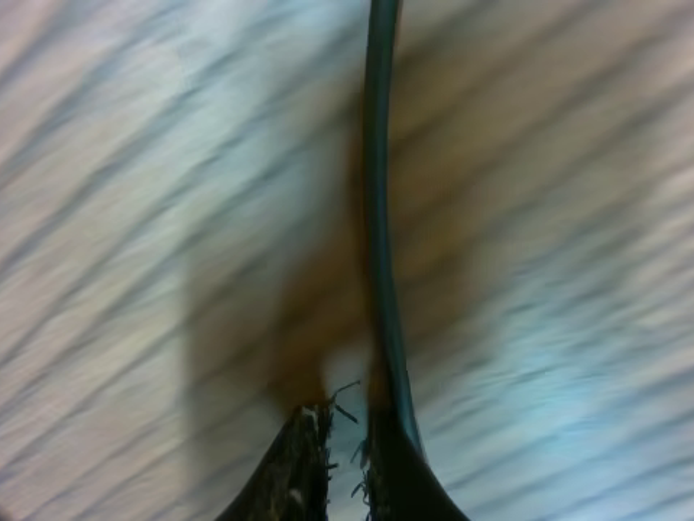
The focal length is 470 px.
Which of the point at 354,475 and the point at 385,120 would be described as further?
the point at 354,475

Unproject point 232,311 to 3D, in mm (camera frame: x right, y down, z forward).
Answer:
(-22, 10, 90)

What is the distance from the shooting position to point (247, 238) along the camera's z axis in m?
0.085

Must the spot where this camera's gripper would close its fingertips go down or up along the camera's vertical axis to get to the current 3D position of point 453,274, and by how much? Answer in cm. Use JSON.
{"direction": "up", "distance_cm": 3.2}

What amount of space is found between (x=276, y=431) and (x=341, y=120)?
6.4 cm

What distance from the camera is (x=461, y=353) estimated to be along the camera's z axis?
89mm

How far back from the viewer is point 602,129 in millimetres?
74

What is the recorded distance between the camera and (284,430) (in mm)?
96

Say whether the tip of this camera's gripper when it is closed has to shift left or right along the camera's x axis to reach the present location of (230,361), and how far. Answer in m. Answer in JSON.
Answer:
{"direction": "left", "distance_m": 0.025}

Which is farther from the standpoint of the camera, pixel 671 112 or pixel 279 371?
pixel 279 371

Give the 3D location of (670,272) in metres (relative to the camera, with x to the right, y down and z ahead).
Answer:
(0.057, 0.002, 0.081)

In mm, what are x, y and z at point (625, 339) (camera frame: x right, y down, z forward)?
(52, 15, 85)

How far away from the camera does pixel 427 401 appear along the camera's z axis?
3.65 inches

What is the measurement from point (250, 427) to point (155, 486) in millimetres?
29

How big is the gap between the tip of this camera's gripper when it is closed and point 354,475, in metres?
0.012

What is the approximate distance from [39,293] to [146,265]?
0.076 ft

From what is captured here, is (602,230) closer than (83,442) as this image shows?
Yes

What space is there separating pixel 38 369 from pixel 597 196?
0.113 m

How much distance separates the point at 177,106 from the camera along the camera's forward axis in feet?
0.257

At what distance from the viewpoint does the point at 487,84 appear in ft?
0.241

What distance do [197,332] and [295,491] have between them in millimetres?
41

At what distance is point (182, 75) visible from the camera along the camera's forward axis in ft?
0.251

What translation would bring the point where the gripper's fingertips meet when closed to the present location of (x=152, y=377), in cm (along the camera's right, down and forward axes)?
(-4.1, -1.1, 0.1)

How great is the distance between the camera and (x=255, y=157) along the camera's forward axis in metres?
0.080

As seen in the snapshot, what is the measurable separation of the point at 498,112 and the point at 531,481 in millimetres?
75
